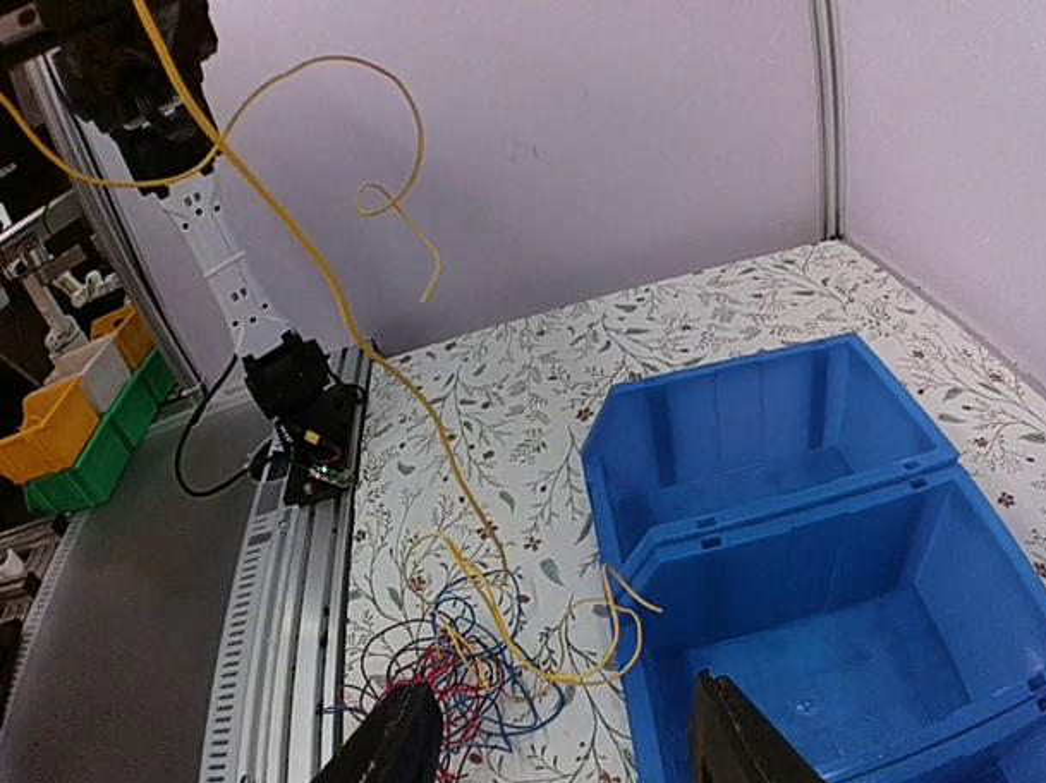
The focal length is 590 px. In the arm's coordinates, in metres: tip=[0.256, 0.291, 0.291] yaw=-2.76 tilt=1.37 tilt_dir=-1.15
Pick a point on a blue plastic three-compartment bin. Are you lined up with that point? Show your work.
Blue plastic three-compartment bin: at (827, 627)
Spot straight below the gripper: below the picture
Error right in the picture ≈ 0.139 m
Error up in the picture ≈ 0.149 m
Picture right, in the arm's axes = (cos(yaw), sin(yaw)) = (cos(-2.76), sin(-2.76)) = (-0.928, -0.372)
Picture up, in the arm's axes = (-sin(yaw), cos(yaw)) = (0.372, -0.928)
Move = error right × picture right + error up × picture up = 0.139 × (-0.928, -0.372) + 0.149 × (0.372, -0.928) = (-0.074, -0.190) m
Goal = tip + move = (0.256, 0.291) + (-0.074, -0.190) = (0.182, 0.101) m
Distance to move = √((-0.074)² + (-0.190)²) = 0.204 m
Lined up (within 0.02 m)? 0.204 ≥ 0.02, so no
